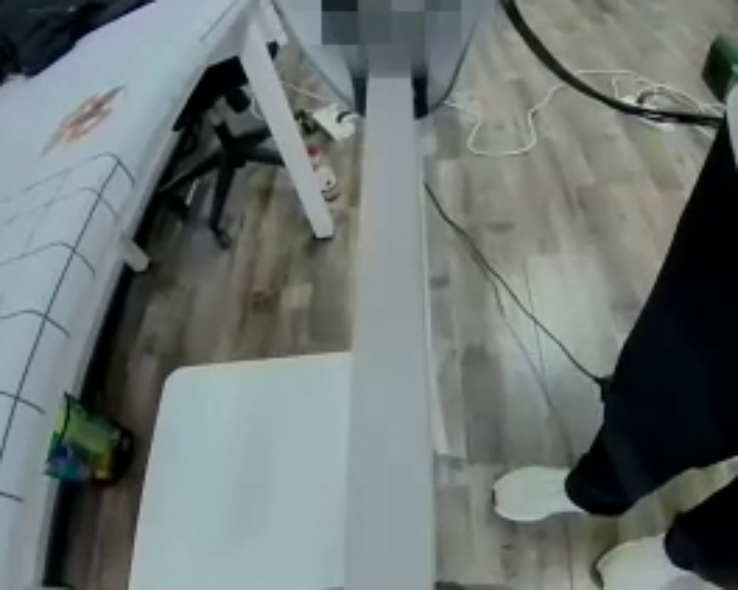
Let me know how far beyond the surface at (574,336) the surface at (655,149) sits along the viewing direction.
That's about 335 millimeters.
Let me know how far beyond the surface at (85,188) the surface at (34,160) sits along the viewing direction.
That's about 96 millimeters.
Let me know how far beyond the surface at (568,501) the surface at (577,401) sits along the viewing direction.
That's about 152 millimeters.
